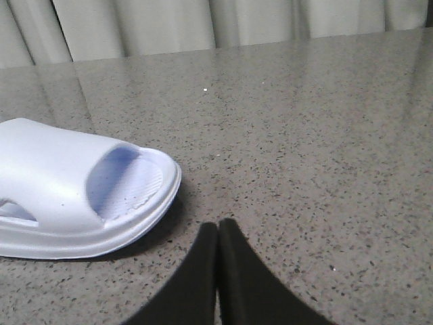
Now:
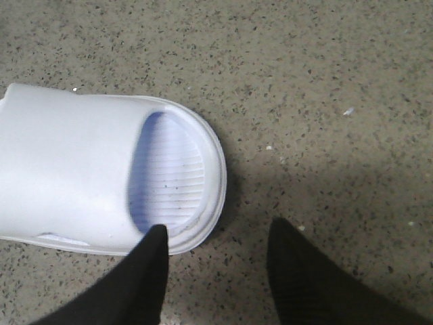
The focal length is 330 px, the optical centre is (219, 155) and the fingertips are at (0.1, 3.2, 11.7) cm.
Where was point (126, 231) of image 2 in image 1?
[78, 201]
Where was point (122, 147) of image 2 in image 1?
[90, 157]
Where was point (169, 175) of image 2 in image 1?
[131, 192]
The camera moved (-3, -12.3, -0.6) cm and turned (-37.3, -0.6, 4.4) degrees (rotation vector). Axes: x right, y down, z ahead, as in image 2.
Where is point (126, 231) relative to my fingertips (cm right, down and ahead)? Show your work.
In image 1: (78, 201)
Lens distortion: small
With the camera's turn undone = (78, 201) rotated by (37.3, 0.6, -4.4) degrees = (60, -17)
Disparity in y = -17 - 231 = -248 px
Pixels from centre = -17 - 155 = -172 px
Depth = (focal length · move down - pixels from centre · move ahead) / disparity = (330 · (-12.3) - (-172) · (-0.6)) / (-248) = (-4059 - 103.2) / (-248) = -4162.2 / (-248) = 16.8 cm
Right of the camera = (x - centre x) · depth / focal length = (126 - 219) · 16.8 / 330 = -4.7 cm
Down from the camera = (y - centre y) · depth / focal length = (231 - 155) · 16.8 / 330 = 3.9 cm
Offset = (right, down, depth) - fingertips = (-4.7, 3.9, 16.8) - (0.1, 3.2, 11.7) = (-4.8, 0.7, 5.1) cm
Between the fingers? no
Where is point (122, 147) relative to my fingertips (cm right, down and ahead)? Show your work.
In image 1: (90, 157)
Lens distortion: small
With the camera's turn undone = (90, 157) rotated by (37.3, 0.6, -4.4) degrees = (55, -78)
Disparity in y = -78 - 147 = -225 px
Pixels from centre = -78 - 155 = -233 px
Depth = (focal length · move down - pixels from centre · move ahead) / disparity = (330 · (-12.3) - (-233) · (-0.6)) / (-225) = (-4059 - 139.8) / (-225) = -4198.8 / (-225) = 18.7 cm
Right of the camera = (x - centre x) · depth / focal length = (122 - 219) · 18.7 / 330 = -5.5 cm
Down from the camera = (y - centre y) · depth / focal length = (147 - 155) · 18.7 / 330 = -0.5 cm
Offset = (right, down, depth) - fingertips = (-5.5, -0.5, 18.7) - (0.1, 3.2, 11.7) = (-5.6, -3.7, 7.0) cm
Between the fingers? no
